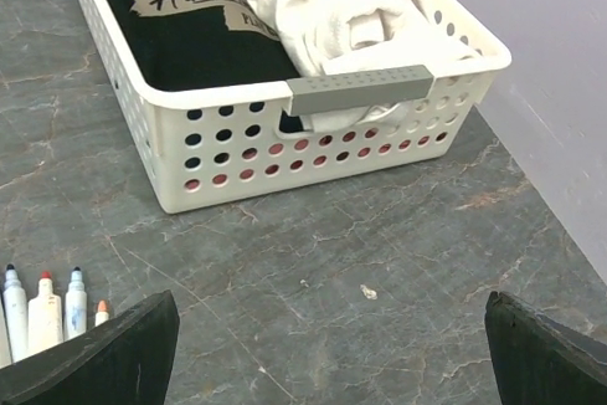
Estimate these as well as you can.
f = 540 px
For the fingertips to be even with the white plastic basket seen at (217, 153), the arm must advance 118 mm.
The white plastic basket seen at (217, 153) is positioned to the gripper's left.
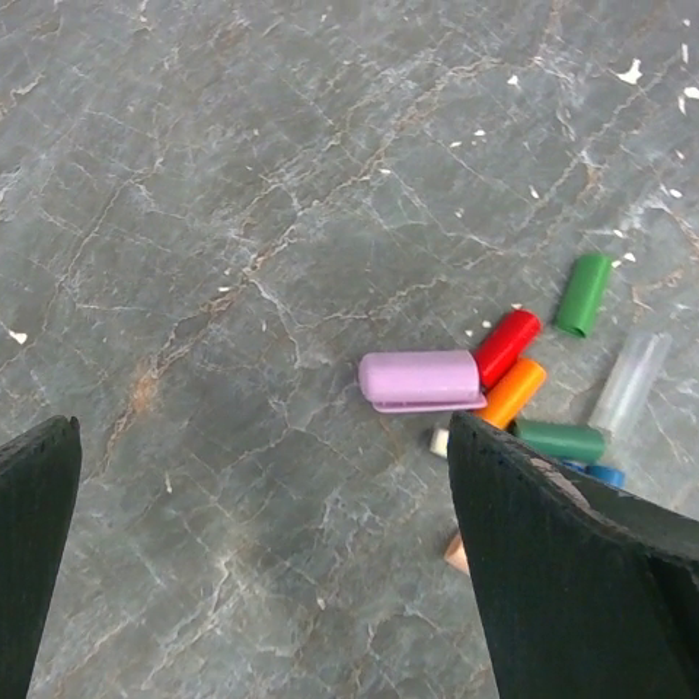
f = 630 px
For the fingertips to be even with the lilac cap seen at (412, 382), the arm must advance 50 mm.
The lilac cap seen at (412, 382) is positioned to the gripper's right.
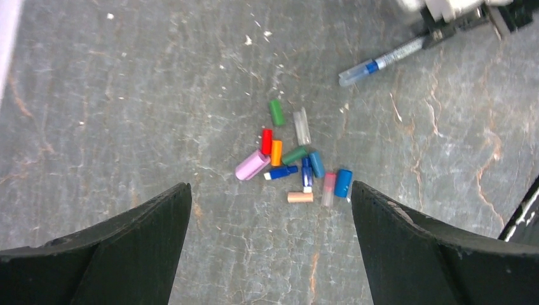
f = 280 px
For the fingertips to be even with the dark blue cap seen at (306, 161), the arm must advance 120 mm.
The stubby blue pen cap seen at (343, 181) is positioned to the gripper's right.
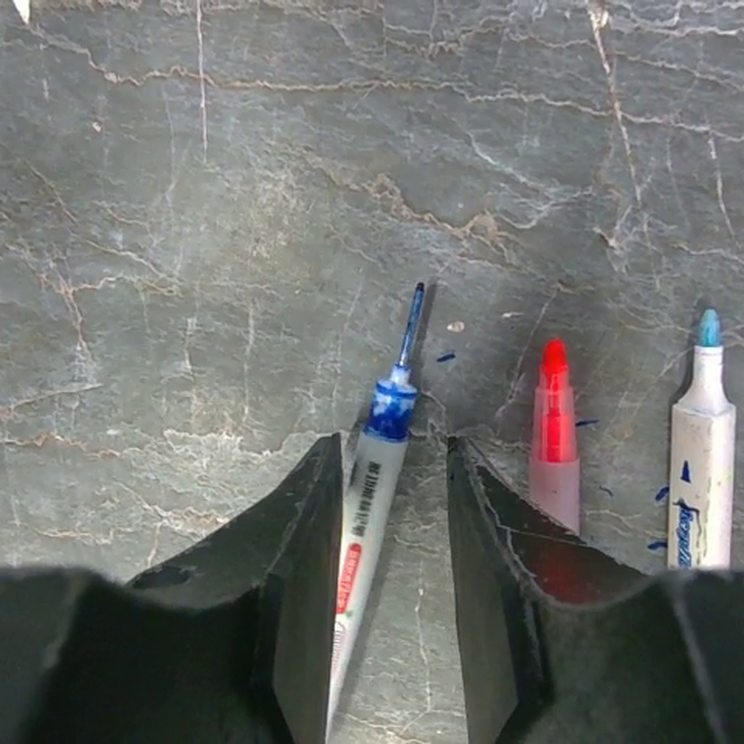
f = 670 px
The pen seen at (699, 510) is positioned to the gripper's right.
